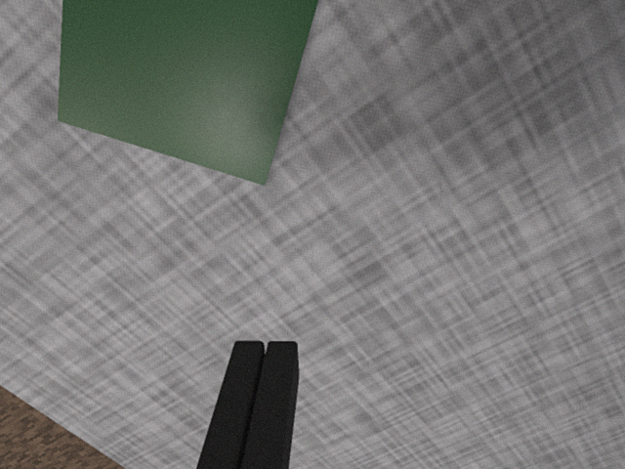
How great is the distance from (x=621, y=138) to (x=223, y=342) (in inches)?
9.86

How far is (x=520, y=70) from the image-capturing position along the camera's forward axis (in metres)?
0.20

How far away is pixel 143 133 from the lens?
222 millimetres

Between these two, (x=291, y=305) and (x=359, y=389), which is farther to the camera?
(x=359, y=389)

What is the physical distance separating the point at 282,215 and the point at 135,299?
0.350 ft

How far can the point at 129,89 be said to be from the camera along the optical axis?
0.21 m

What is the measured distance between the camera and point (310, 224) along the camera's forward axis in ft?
0.80

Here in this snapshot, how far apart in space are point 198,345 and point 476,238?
0.598ft

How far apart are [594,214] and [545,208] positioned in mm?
27

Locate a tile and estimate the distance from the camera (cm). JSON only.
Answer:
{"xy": [185, 75], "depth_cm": 20.8}

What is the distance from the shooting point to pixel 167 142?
224mm

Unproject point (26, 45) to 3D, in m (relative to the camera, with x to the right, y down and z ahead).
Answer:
(-0.126, -0.084, 0.208)

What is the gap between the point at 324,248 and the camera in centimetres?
25.1

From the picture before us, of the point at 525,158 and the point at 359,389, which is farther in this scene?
the point at 359,389

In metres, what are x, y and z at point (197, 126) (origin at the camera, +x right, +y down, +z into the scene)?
(-0.055, -0.051, 0.219)

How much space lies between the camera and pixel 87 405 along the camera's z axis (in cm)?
32.2

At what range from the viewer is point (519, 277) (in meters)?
0.25
